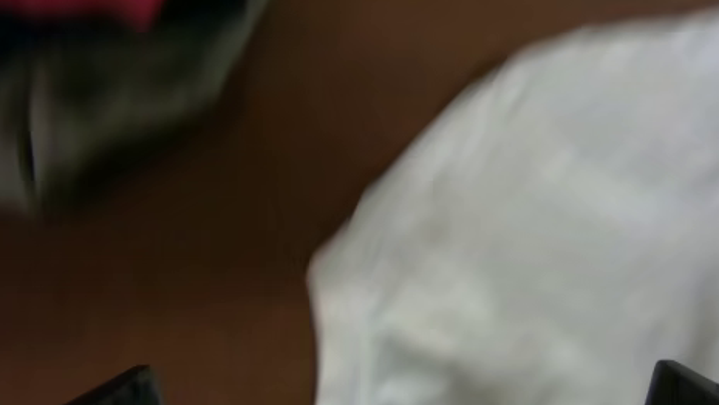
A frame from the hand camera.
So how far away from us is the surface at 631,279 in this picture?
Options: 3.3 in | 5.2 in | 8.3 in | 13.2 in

8.3 in

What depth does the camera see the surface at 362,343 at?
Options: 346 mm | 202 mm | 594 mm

202 mm

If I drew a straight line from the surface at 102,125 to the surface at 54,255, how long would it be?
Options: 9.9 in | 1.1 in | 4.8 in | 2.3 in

2.3 in

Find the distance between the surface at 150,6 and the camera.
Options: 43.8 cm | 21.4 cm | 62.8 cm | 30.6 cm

21.4 cm

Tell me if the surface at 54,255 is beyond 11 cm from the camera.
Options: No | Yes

Yes

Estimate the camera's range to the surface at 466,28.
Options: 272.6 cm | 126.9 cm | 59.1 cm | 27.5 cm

27.5 cm

